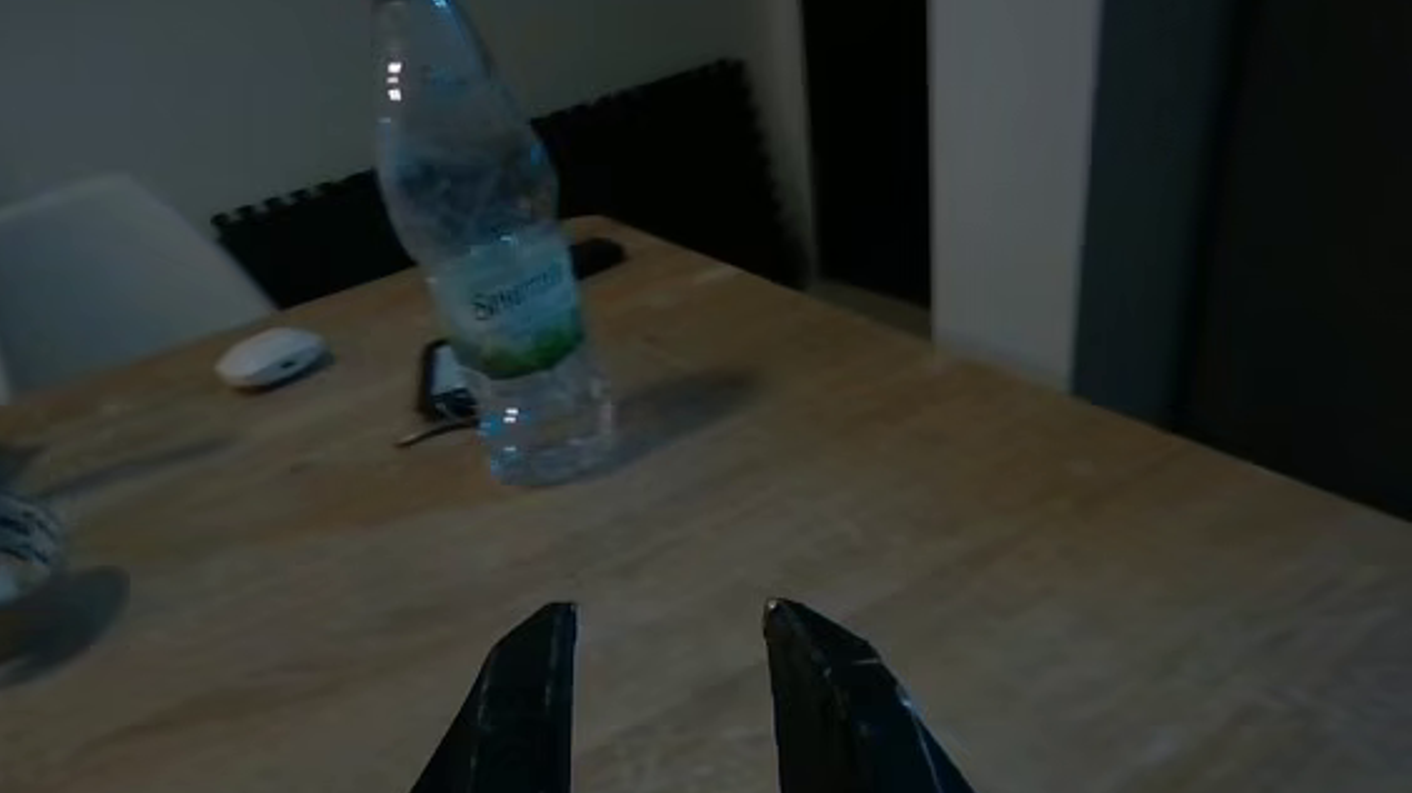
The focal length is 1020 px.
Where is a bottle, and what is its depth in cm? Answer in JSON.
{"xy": [464, 163], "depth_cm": 38.6}
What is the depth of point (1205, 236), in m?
0.843
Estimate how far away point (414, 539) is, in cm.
44.3
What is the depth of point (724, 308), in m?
0.606
